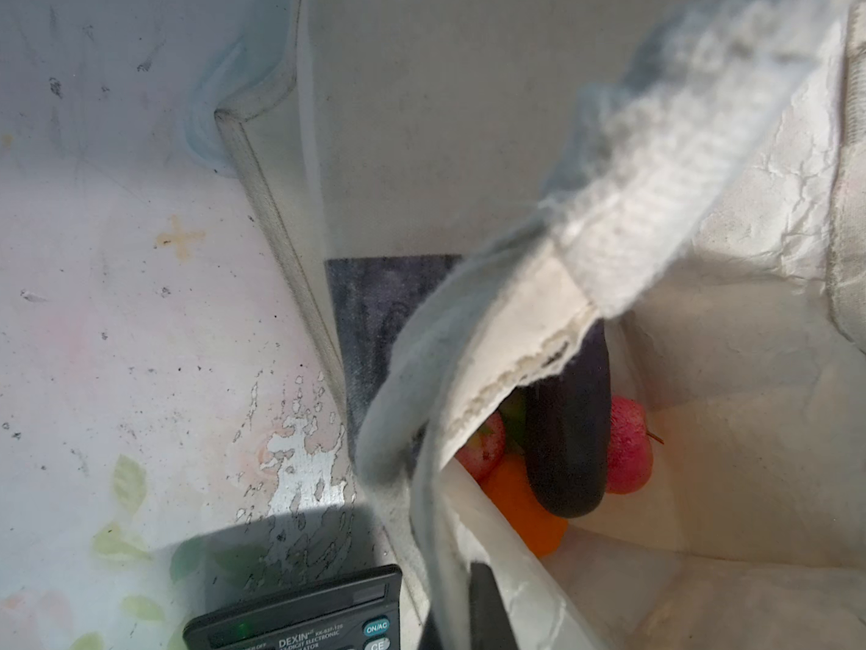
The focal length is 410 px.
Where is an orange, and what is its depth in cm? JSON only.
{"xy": [541, 528], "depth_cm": 26.7}
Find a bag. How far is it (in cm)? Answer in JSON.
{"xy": [858, 589], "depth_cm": 18.6}
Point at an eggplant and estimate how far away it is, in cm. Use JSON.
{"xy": [570, 401], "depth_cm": 22.6}
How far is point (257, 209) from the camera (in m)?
0.25
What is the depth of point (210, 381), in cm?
25.0
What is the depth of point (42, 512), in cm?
22.3
